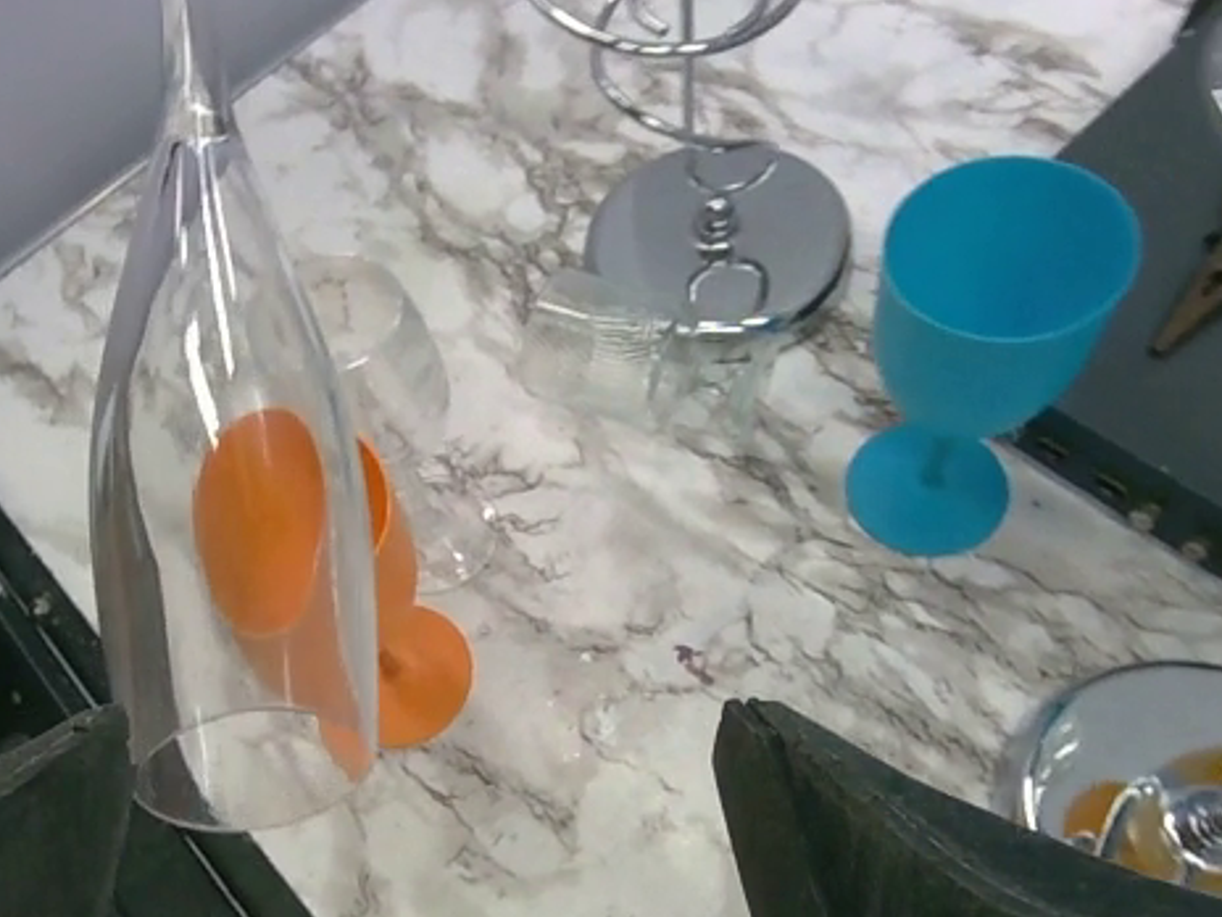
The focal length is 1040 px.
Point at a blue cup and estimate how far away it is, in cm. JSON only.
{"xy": [1009, 262], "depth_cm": 40.0}
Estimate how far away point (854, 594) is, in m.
0.486
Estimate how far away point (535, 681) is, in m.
0.500
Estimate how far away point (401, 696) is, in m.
0.504
